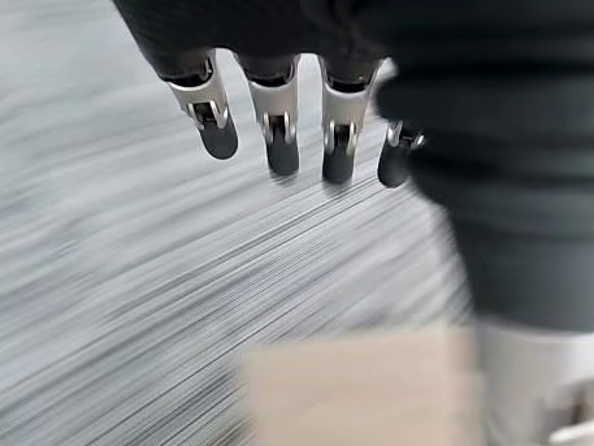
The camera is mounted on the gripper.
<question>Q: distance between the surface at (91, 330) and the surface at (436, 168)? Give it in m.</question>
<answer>Looks like 0.584m.</answer>
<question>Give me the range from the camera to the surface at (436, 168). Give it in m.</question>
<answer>It's 0.065m away.</answer>
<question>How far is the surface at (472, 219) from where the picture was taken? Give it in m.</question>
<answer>0.060m.</answer>
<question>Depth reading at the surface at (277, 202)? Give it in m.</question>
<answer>Its depth is about 0.746m.</answer>
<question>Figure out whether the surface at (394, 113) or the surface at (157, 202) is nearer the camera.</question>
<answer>The surface at (394, 113), I think.</answer>
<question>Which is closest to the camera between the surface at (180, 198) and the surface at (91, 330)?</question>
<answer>The surface at (91, 330) is closest.</answer>
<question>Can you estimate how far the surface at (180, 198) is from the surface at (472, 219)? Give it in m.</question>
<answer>Roughly 0.638m.</answer>
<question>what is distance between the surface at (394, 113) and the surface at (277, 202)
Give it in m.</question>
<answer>0.679m or so.</answer>
